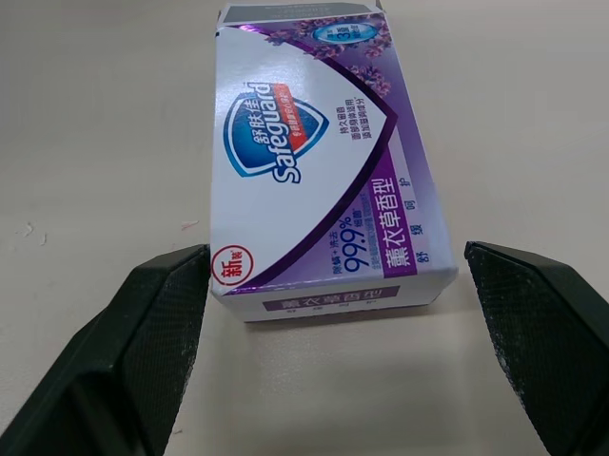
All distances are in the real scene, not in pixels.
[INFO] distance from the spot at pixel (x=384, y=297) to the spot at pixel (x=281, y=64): 8.0 centimeters
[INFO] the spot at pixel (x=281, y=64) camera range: 12.0 centimeters
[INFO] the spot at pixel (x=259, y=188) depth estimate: 9.9 centimeters
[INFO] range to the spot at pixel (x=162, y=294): 7.1 centimeters
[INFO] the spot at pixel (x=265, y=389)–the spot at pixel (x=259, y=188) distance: 5.6 centimeters
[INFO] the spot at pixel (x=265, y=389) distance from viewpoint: 10.4 centimeters
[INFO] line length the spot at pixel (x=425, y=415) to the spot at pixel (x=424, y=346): 1.8 centimeters
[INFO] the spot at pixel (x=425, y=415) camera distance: 9.8 centimeters
